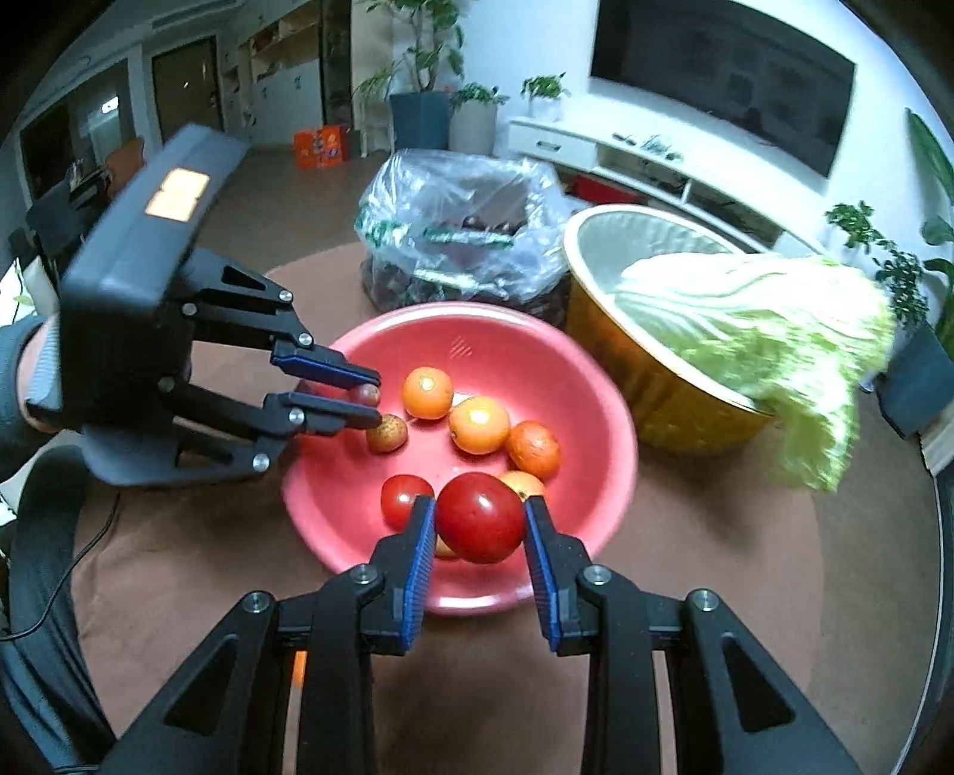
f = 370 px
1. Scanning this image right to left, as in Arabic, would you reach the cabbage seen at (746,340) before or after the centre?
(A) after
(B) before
(B)
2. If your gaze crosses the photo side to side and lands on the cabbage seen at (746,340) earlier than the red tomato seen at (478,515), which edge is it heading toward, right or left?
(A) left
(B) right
(A)
